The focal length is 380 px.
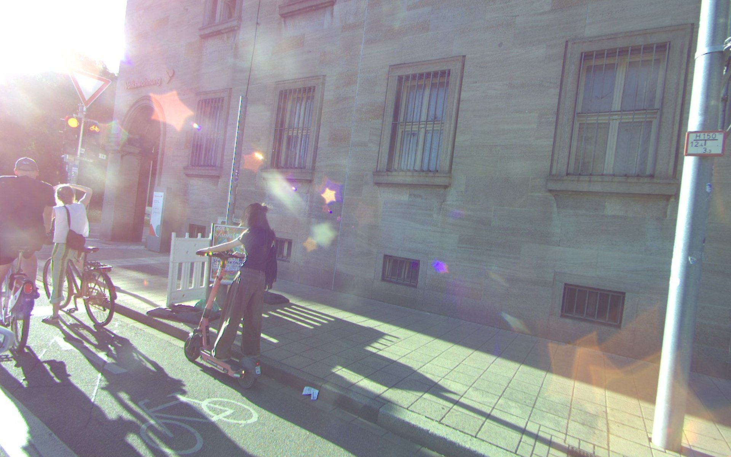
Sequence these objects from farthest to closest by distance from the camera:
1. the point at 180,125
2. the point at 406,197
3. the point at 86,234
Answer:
the point at 180,125, the point at 406,197, the point at 86,234

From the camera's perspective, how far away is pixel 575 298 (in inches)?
240

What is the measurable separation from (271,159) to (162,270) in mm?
3662

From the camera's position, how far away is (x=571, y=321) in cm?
594

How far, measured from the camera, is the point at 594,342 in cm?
577

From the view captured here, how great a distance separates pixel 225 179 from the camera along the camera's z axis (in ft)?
34.5

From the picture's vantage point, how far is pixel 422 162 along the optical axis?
24.2 ft

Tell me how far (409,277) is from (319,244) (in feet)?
7.43

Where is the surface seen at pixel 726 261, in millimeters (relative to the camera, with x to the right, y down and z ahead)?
(4808, 289, 5023)

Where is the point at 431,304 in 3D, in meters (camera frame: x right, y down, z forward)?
(1.22, 1.21, 7.17)

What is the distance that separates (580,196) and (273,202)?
6749 mm

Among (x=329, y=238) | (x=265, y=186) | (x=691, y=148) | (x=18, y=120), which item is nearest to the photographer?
(x=691, y=148)

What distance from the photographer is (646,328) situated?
216 inches

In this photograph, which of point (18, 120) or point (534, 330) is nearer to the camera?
point (534, 330)

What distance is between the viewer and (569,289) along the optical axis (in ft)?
20.0

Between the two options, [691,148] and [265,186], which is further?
[265,186]

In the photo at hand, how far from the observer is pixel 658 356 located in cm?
537

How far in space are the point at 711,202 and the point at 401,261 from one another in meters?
5.25

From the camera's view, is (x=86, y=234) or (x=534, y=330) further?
(x=534, y=330)

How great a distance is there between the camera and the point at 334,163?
8.56m

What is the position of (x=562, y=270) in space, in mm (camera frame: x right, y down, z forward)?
(3160, 502, 6074)

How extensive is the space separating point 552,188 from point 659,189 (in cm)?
140

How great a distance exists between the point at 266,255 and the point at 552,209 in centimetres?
472
